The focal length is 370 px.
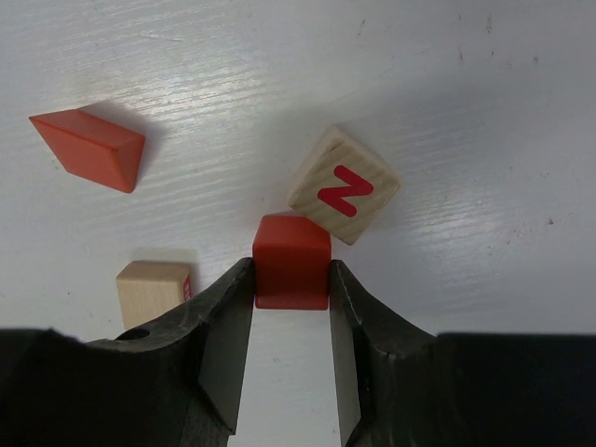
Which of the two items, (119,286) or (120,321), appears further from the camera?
(120,321)

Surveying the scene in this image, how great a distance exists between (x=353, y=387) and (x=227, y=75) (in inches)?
4.76

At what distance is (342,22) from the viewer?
135 mm

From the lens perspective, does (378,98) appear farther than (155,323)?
Yes

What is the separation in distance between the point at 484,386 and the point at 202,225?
0.493ft

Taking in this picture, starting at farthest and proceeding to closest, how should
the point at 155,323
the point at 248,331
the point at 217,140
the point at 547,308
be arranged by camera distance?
the point at 547,308, the point at 217,140, the point at 248,331, the point at 155,323

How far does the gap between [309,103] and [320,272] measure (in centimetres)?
6.7

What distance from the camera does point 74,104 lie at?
15.0 cm

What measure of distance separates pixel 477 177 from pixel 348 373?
4.44 inches

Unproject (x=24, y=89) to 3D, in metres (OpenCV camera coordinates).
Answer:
(-0.109, -0.053, 0.148)

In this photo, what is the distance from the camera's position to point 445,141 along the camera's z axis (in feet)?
0.494

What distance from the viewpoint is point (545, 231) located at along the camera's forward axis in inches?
6.45

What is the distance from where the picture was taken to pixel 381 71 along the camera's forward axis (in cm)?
14.1

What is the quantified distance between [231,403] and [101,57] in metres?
0.134

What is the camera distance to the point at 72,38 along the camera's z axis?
140mm

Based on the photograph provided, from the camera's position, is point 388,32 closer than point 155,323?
No

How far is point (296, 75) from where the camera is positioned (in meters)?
0.143

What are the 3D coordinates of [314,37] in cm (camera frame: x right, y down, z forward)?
(0.6, -7.0, 13.8)

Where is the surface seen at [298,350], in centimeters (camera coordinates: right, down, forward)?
(0.0, 6.7, 19.4)

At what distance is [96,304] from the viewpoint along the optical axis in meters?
0.187

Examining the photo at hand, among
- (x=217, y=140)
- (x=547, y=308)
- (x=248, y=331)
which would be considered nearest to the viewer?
(x=248, y=331)

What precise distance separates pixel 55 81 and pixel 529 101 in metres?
0.189

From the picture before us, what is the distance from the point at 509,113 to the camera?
14.5 centimetres
